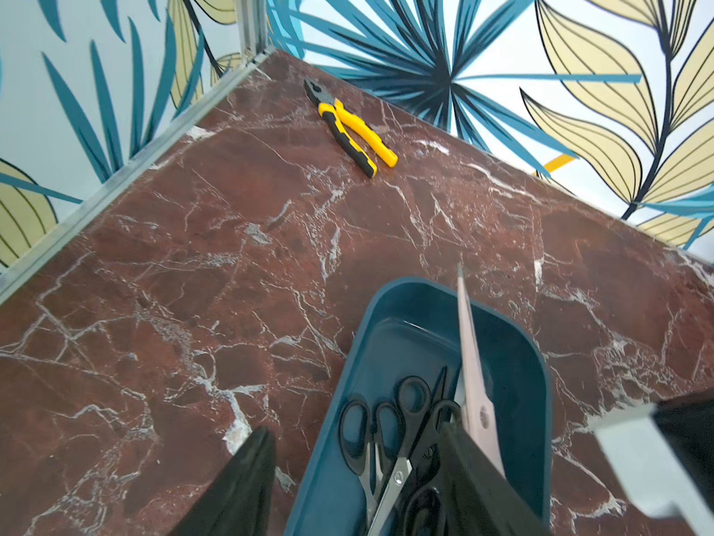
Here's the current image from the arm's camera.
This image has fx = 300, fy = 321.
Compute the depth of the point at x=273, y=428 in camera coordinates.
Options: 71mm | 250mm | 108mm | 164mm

250mm

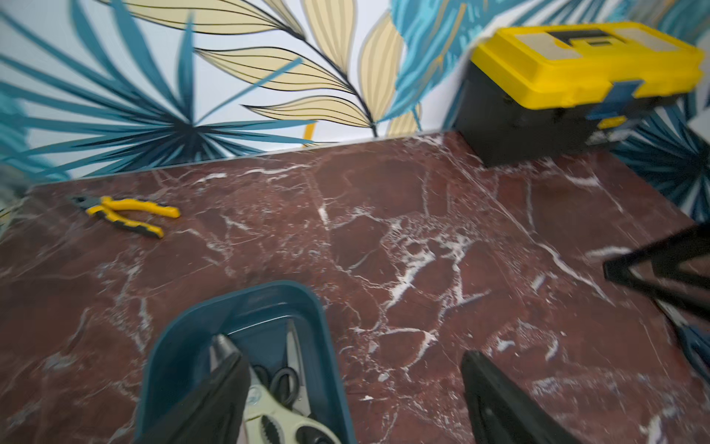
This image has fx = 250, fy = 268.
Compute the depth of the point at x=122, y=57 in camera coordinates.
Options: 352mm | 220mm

352mm

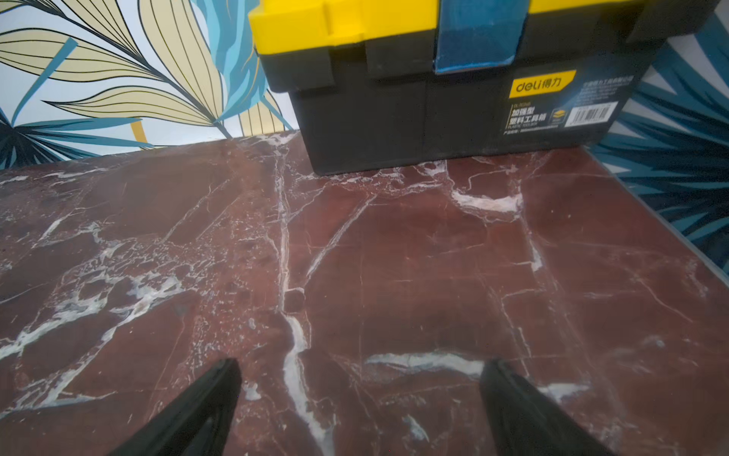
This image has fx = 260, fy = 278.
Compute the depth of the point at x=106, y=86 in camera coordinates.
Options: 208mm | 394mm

394mm

